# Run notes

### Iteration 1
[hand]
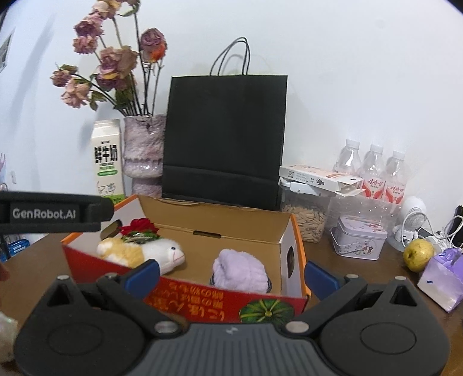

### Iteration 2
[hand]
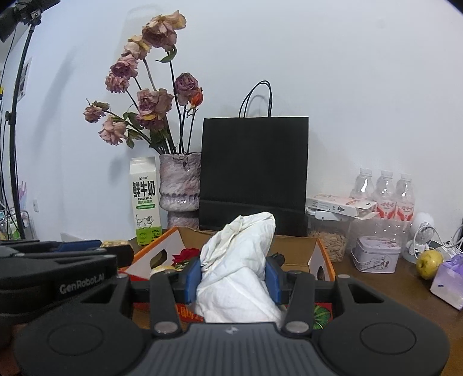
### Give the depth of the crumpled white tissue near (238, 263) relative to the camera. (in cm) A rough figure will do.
12cm.

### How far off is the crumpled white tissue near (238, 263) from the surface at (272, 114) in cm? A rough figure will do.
51cm.

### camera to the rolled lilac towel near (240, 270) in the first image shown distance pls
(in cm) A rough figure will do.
24cm.

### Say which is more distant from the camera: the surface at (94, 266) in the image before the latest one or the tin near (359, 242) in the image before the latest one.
The tin near (359, 242) in the image before the latest one.

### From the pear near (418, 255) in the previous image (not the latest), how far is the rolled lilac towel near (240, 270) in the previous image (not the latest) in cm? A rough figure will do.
36cm.

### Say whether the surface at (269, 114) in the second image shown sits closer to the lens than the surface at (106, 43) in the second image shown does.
Yes.

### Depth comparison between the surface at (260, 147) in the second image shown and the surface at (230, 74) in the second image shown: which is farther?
The surface at (230, 74) in the second image shown.

